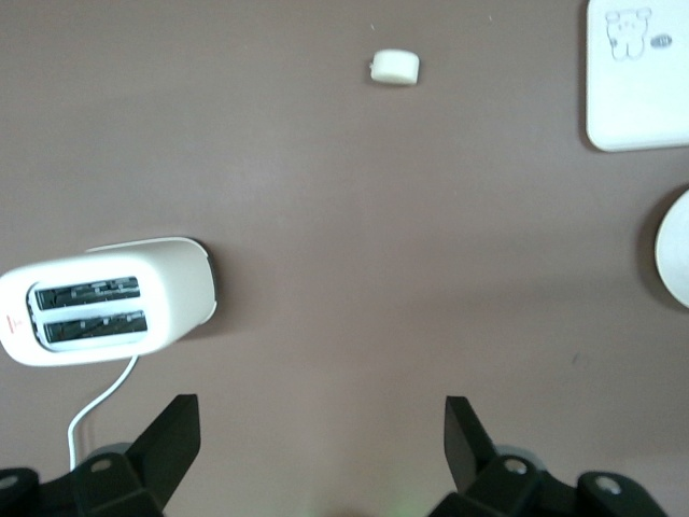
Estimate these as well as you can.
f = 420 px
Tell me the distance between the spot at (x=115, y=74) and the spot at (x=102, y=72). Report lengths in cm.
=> 2 centimetres.
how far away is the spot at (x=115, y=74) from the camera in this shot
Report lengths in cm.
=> 60 centimetres.
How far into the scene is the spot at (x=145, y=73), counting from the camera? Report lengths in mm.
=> 602 millimetres.
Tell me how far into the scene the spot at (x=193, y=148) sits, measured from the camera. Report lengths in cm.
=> 61 centimetres.
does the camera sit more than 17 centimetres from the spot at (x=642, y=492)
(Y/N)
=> N.
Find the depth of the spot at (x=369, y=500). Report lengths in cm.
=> 68 centimetres.
